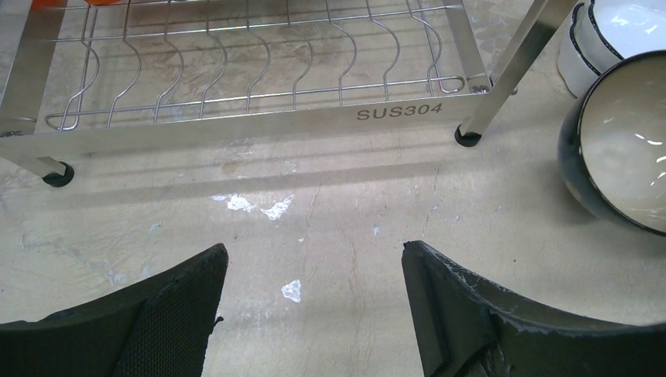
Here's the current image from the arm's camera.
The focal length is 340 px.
Measured along the approach axis, the fingertips are short of the rack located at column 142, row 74 by 9.7 inches.
The lateral shift required before the jaws line up with the rack is 7.8 inches to the left.
